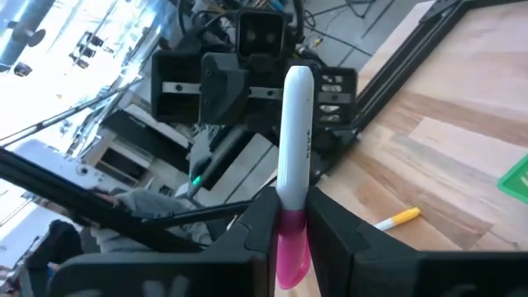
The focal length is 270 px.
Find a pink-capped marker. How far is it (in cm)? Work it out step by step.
Position in the image: (294, 258)
Edges: (277, 177), (309, 178)
Apparent span = sqrt((309 - 277)^2 + (178 - 177)^2) = 32 px
Physical span ≈ 1.1 cm
Depth = focal length * physical span / apparent span = 270 * 1.1 / 32 = 9.3 cm
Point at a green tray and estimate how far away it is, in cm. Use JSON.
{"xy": [512, 185], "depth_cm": 24.6}
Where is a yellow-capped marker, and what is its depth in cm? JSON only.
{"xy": [406, 215], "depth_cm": 35.2}
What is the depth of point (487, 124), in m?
0.35
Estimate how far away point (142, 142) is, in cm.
390.7
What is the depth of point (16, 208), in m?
3.24
